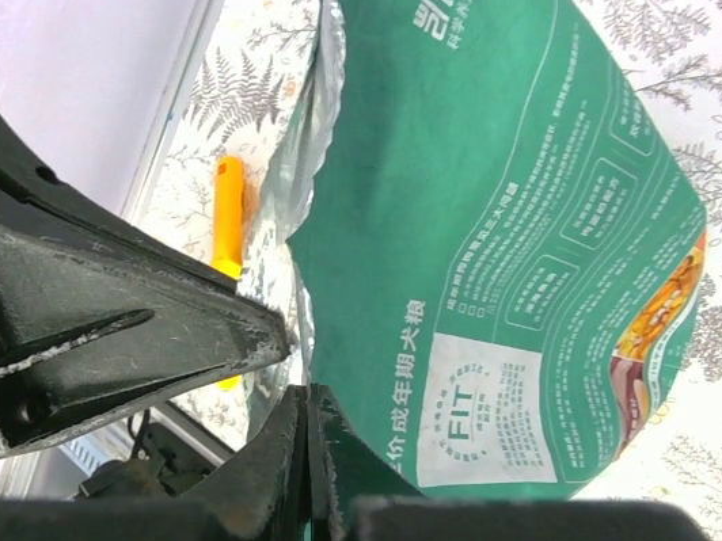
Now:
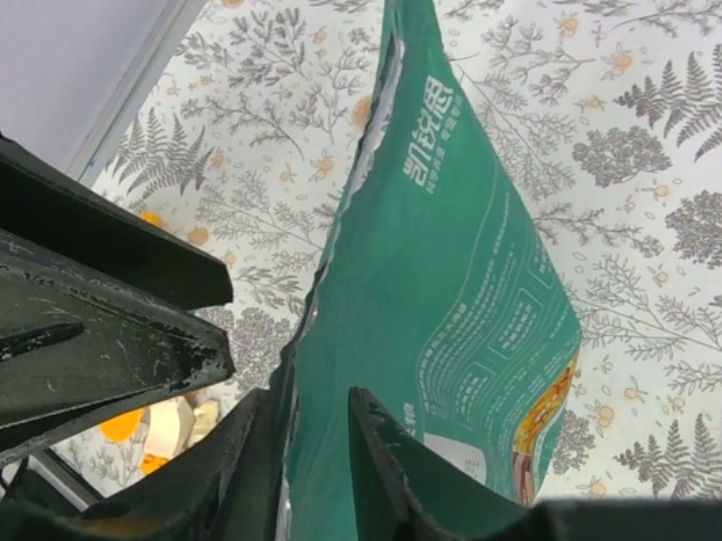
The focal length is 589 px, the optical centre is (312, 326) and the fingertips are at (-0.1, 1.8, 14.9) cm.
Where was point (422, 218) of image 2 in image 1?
[445, 83]
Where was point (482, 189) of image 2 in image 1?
[532, 35]
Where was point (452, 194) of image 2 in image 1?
[487, 47]
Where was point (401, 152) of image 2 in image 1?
out of view
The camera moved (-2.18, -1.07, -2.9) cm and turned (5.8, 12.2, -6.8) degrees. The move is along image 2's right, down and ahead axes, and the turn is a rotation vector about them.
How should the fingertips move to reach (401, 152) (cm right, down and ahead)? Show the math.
Same point in image 1: out of view, so can't triangulate
Depth ≈ 18.0 cm
Right of the camera = (x - centre x) · depth / focal length = (401 - 312) · 18.0 / 589 = 2.7 cm
Down from the camera = (y - centre y) · depth / focal length = (152 - 326) · 18.0 / 589 = -5.3 cm
Offset = (right, down, depth) - fingertips = (2.7, -5.3, 18.0) - (-0.1, 1.8, 14.9) = (2.8, -7.1, 3.1) cm
If I closed now, would that point be between the fingertips? no
